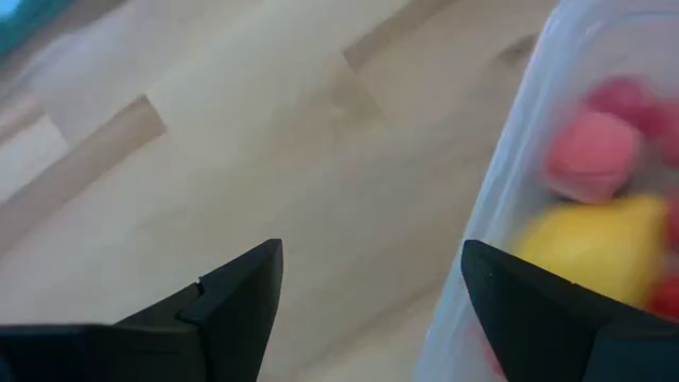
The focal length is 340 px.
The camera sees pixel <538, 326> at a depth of 2.8 inches.
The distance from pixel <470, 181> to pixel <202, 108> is 5.7 inches.
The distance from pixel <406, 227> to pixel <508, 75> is 3.5 inches.
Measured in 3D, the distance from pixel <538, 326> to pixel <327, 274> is 4.7 inches.
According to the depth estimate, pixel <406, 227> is 6.9 inches from the camera.
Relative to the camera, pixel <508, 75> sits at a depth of 6.6 inches.
